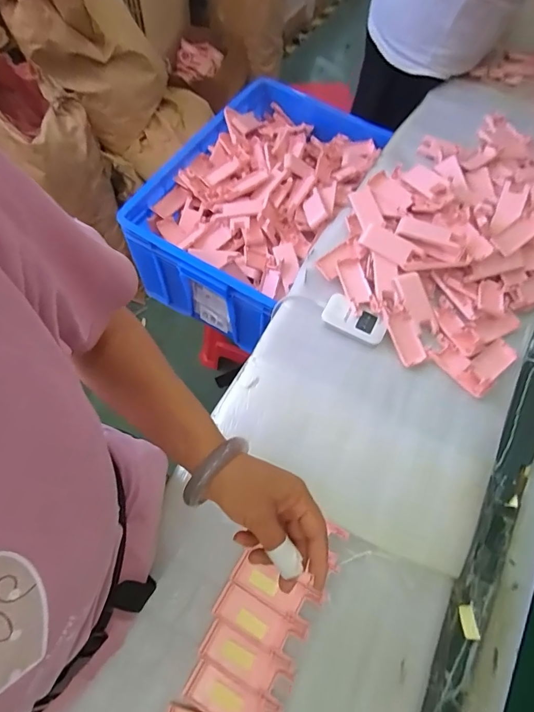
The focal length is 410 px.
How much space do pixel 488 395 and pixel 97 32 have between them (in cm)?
160.4

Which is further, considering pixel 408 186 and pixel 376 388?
pixel 408 186

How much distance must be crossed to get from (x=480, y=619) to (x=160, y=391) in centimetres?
44.4

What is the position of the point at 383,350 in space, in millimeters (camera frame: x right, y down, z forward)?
(171, -6, 605)

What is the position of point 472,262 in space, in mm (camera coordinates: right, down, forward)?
(321, -144, 656)

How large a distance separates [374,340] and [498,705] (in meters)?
0.45

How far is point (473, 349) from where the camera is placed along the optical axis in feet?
1.97

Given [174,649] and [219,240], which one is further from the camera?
[219,240]

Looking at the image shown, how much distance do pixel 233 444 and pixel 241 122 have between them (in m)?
0.82

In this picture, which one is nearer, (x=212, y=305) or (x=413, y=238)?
(x=413, y=238)

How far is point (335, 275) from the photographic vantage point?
0.65m

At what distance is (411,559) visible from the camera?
1.543 ft

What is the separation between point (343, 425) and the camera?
1.815 feet

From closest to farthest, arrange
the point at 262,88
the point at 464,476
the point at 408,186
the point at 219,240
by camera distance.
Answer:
the point at 464,476 → the point at 408,186 → the point at 219,240 → the point at 262,88

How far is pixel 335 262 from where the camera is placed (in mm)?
656

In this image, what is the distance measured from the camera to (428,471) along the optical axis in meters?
0.52

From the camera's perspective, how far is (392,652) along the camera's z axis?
0.44 m

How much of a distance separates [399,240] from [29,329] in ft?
1.91

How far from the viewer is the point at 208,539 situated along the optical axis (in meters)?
0.47

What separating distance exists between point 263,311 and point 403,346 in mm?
255

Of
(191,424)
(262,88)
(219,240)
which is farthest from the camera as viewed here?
(262,88)

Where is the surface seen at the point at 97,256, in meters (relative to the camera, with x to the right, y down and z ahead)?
(-0.114, -0.066, 0.275)

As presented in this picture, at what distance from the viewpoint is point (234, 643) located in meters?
0.43
